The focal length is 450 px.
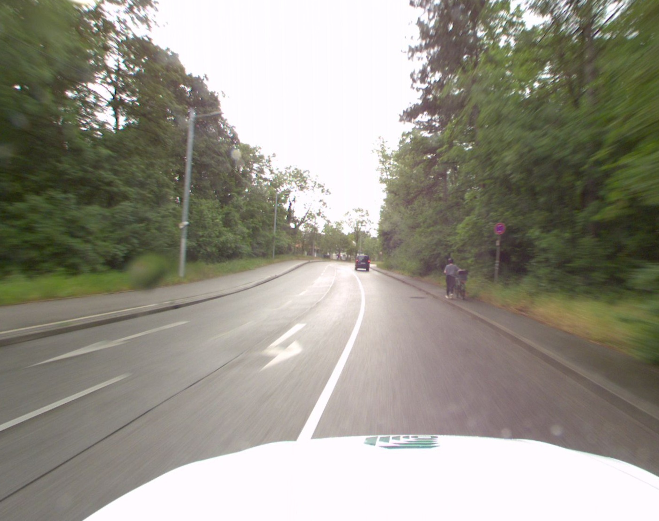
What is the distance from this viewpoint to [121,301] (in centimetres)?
1503

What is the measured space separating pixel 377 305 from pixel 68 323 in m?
8.88

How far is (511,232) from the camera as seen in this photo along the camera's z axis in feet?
55.6

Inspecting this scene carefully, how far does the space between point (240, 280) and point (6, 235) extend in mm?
11250

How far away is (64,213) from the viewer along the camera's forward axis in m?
19.5

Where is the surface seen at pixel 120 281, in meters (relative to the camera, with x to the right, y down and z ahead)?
(-7.67, 0.80, 18.47)

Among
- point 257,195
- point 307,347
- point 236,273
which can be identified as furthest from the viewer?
point 257,195

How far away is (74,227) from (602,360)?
2009 centimetres

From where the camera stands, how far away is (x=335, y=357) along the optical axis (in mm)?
7446

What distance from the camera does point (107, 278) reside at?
17.9m

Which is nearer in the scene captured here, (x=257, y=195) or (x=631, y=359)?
(x=631, y=359)

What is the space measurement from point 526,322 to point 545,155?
17.8ft

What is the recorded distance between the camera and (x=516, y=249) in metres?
18.9

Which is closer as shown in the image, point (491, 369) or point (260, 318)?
point (491, 369)

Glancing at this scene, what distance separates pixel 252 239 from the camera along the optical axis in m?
49.1

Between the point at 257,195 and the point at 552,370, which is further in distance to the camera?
the point at 257,195

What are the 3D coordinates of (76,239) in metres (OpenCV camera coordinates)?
(-9.56, -0.79, 19.24)

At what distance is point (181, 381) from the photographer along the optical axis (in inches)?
249

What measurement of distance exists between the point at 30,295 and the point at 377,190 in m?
38.7

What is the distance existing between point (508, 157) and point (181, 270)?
1820cm

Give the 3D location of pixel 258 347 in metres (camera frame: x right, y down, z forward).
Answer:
(-1.23, 1.59, 8.67)

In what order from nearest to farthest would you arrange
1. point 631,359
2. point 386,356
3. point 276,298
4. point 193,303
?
point 631,359
point 386,356
point 193,303
point 276,298

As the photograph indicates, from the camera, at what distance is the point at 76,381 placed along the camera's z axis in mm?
6459
